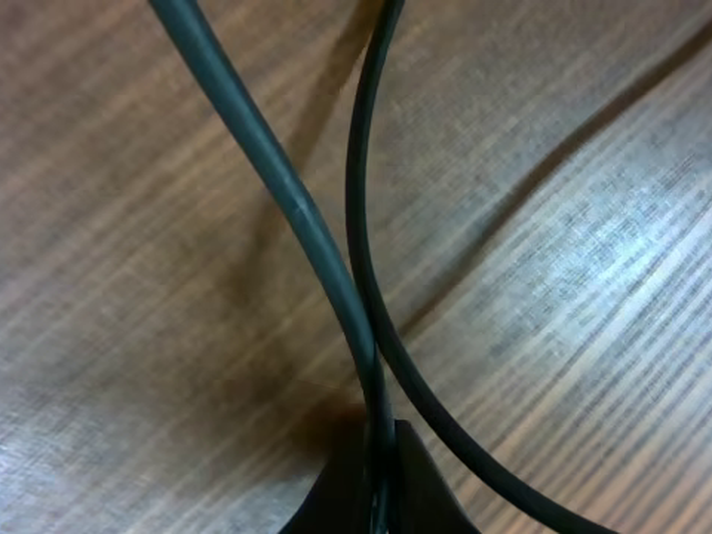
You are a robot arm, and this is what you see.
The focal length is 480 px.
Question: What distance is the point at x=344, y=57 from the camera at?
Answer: 8.8cm.

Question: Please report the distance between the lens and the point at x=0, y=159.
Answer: About 7.8cm from the camera.

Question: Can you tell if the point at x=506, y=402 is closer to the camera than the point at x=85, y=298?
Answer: no

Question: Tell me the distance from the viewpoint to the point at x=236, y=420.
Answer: Estimated at 9.2cm.

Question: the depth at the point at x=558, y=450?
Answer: Close to 11.1cm.

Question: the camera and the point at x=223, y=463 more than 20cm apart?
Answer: no

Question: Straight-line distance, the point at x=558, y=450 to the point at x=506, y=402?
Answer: approx 2.0cm

